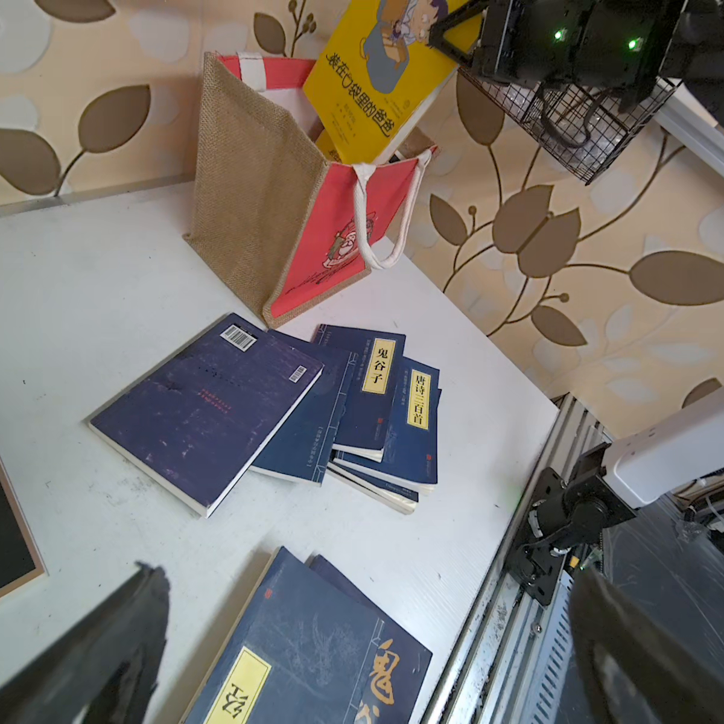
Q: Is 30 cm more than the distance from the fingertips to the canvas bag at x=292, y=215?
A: no
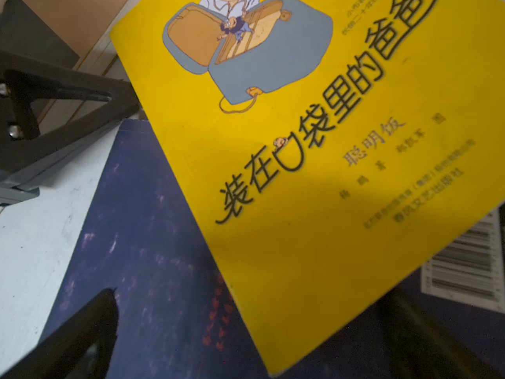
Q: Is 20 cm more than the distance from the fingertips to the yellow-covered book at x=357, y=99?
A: yes
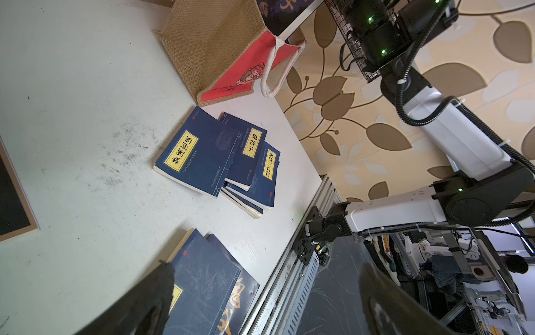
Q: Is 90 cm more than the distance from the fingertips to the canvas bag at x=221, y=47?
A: yes
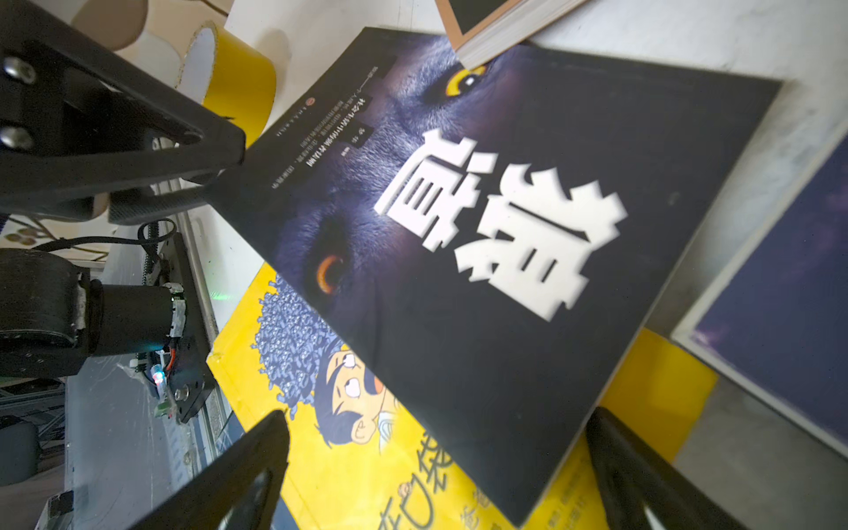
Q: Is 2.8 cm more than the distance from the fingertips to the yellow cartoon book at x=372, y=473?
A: no
